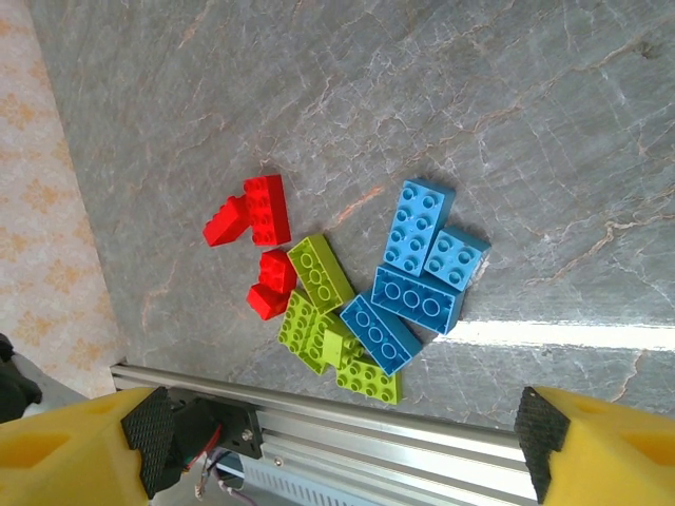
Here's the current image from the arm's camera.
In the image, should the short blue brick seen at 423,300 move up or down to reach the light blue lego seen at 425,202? up
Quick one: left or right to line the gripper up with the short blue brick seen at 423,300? right
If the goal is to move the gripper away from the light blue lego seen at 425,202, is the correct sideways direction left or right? left
